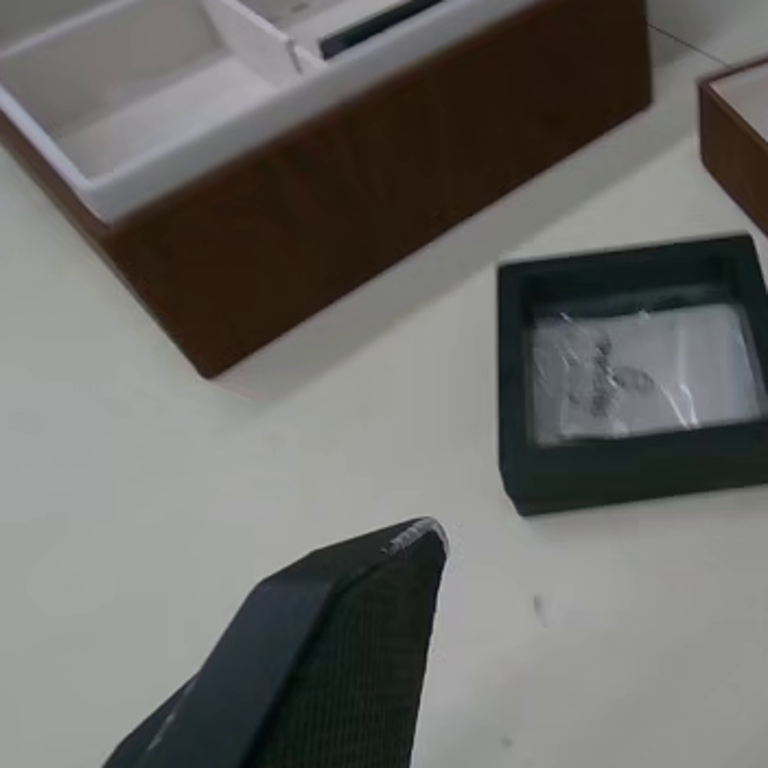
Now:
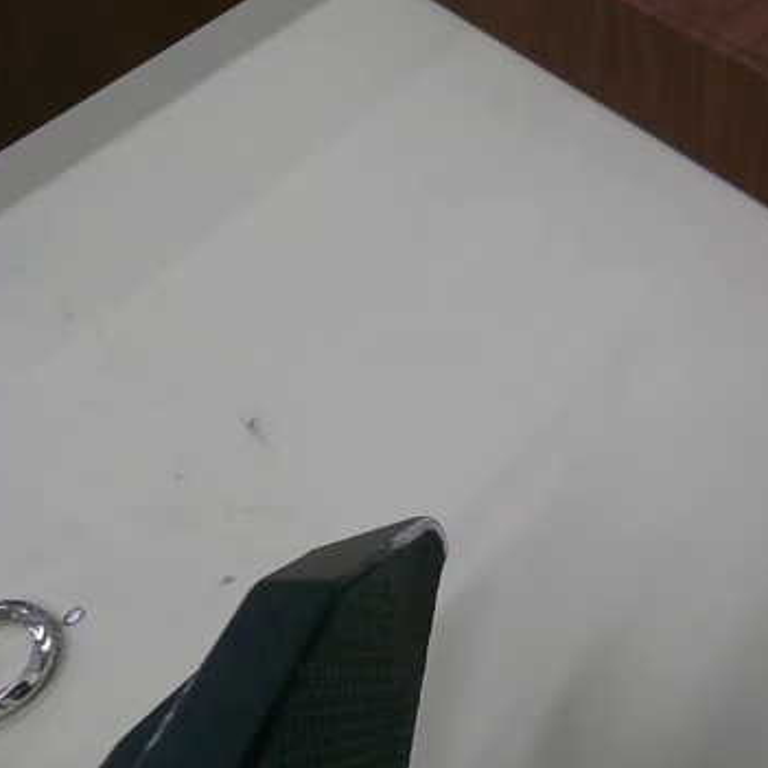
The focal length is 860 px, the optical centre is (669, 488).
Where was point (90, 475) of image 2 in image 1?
hidden
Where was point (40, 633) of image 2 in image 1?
hidden
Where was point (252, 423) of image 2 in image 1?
[536, 599]
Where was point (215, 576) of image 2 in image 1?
[501, 737]
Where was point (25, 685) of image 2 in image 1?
out of view
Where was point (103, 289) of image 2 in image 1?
[436, 441]
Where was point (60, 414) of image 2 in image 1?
hidden
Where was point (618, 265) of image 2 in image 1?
out of view
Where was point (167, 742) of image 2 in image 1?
on the gripper
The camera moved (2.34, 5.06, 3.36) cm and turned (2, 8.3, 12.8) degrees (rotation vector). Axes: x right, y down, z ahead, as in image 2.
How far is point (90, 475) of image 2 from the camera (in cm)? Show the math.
In image 1: hidden, so can't triangulate
Depth ~ 14.0 cm
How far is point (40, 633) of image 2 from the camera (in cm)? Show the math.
In image 1: hidden, so can't triangulate
Depth ~ 12.3 cm
